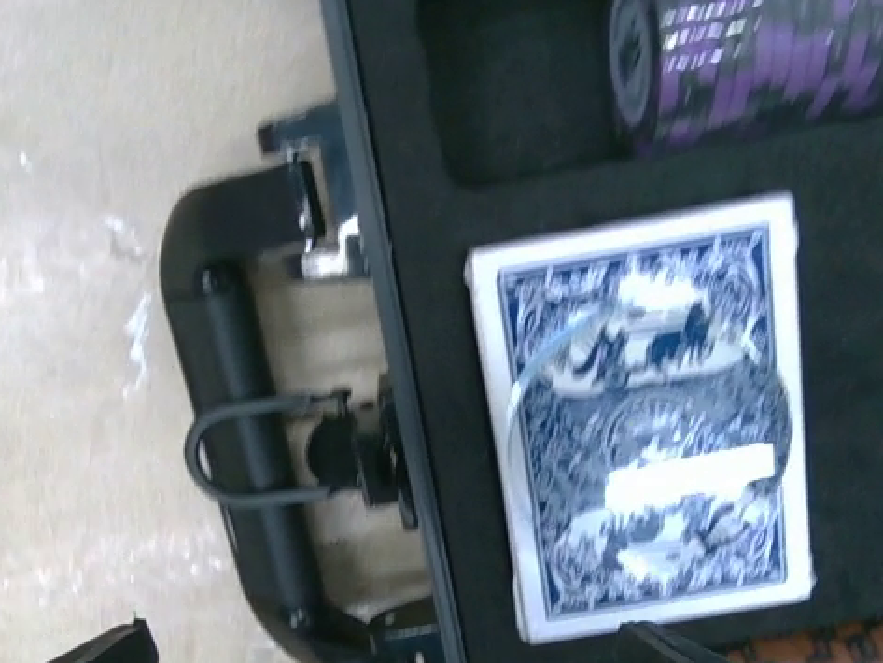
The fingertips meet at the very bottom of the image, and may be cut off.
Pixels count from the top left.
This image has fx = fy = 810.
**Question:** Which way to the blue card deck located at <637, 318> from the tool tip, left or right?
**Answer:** right

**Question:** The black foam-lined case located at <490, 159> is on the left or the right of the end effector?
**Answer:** right

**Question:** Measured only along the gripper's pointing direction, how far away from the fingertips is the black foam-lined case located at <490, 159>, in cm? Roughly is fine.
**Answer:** 9

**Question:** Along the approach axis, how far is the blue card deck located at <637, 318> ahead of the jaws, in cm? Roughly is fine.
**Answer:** 5

